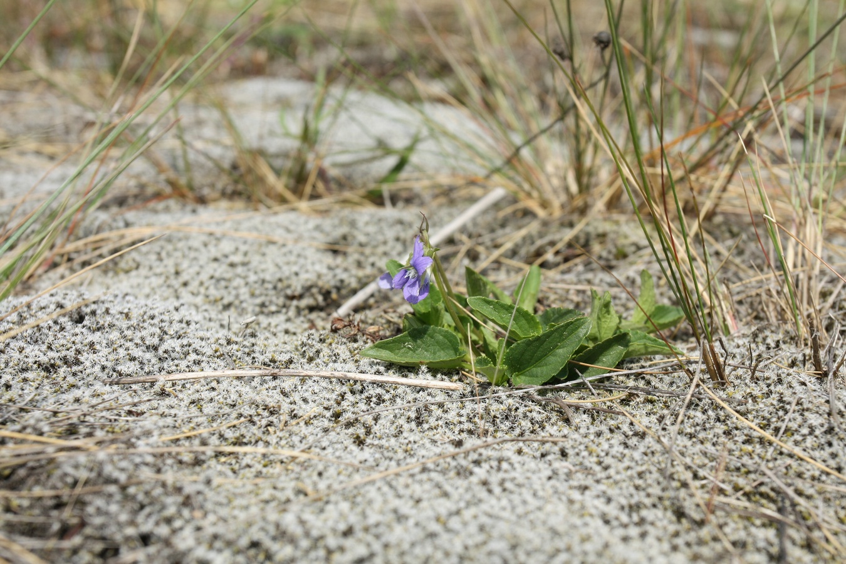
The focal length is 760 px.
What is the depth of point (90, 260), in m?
0.277
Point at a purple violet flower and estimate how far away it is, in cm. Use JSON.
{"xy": [411, 276], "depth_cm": 20.5}
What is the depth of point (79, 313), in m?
0.228
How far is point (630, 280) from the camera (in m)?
0.270
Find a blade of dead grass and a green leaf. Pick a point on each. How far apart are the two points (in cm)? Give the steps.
Blade of dead grass: pixel (289, 374), depth ~ 20.9 cm
Green leaf: pixel (420, 348), depth ~ 21.5 cm
Gap in the image plane ~ 3.6 cm
Depth gap = 21.5 - 20.9 = 0.6 cm
Distance = sqrt(gap in the image plane**2 + depth gap**2) = sqrt(3.6**2 + 0.6**2) = 3.6 cm
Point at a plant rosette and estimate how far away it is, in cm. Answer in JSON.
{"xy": [512, 326], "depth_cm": 21.4}
